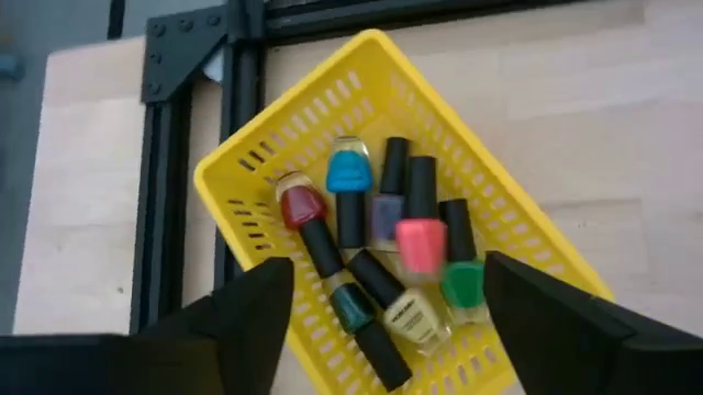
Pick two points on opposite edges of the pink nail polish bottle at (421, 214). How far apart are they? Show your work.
True span ≈ 6.4 cm
Opposite edges: (421, 156), (421, 282)
Span in the image = 282 − 156 = 126 px
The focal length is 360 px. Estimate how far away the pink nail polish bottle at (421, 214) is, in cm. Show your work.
Depth = focal length × true span / span in the image = 360 × 6.4 / 126 = 18.3 cm
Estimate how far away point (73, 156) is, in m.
0.261
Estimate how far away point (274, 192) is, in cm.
20.6
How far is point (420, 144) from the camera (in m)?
0.193
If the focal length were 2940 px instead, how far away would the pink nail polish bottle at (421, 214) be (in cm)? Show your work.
Depth = focal length × true span / span in the image = 2940 × 6.4 / 126 = 149.3 cm
